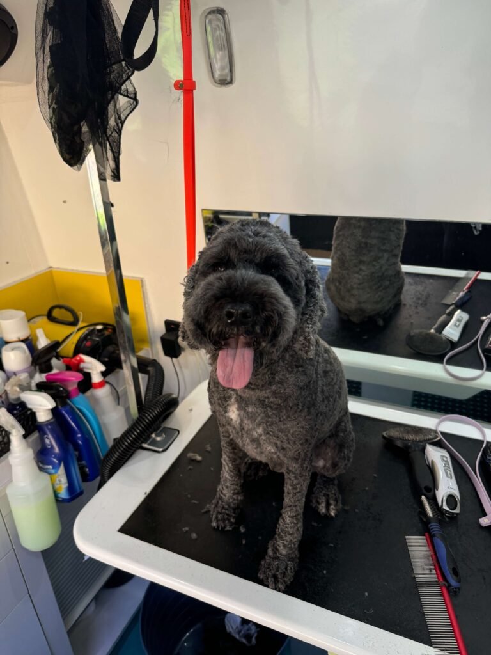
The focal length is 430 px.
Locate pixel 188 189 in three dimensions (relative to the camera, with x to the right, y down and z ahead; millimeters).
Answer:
(-117, -286, 885)

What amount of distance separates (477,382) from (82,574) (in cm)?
139

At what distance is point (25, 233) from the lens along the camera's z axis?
5.13 ft

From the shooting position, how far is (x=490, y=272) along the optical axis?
3.84 ft

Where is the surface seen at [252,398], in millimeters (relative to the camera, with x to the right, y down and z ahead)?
(13, 135, 820)

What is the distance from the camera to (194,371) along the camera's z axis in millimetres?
1643

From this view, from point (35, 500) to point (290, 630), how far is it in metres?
0.65

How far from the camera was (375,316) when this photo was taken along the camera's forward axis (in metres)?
1.40

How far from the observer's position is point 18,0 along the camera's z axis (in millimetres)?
1104

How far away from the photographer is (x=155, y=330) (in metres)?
1.63

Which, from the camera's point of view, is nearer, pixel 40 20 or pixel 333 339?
pixel 40 20

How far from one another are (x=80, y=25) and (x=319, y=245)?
2.56ft

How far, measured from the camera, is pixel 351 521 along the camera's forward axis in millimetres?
933

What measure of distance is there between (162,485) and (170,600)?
569 millimetres

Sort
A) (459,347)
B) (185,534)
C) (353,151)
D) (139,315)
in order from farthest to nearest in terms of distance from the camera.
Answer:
1. (139,315)
2. (459,347)
3. (353,151)
4. (185,534)

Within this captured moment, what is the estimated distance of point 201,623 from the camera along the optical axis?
138 centimetres

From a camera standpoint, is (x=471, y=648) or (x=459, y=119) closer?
(x=471, y=648)

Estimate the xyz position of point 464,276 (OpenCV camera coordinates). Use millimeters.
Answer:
(626, -147, 1223)

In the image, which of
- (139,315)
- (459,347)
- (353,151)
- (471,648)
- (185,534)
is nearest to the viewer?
(471,648)

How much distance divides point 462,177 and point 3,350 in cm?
128

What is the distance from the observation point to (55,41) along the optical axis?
2.39 ft

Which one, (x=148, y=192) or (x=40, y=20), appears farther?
(x=148, y=192)

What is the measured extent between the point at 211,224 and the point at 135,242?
31cm
